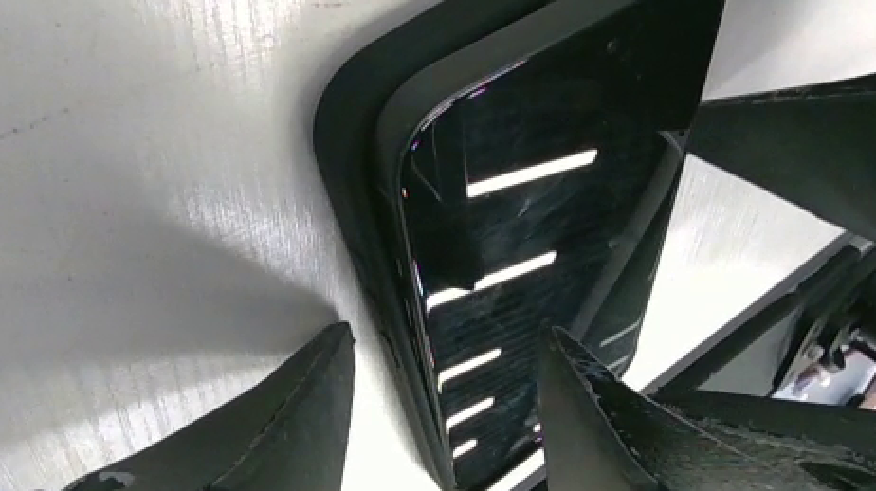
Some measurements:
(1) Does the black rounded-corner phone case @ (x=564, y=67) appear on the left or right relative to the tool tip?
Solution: right
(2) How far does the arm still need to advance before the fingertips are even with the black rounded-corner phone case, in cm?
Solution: 1.4 cm
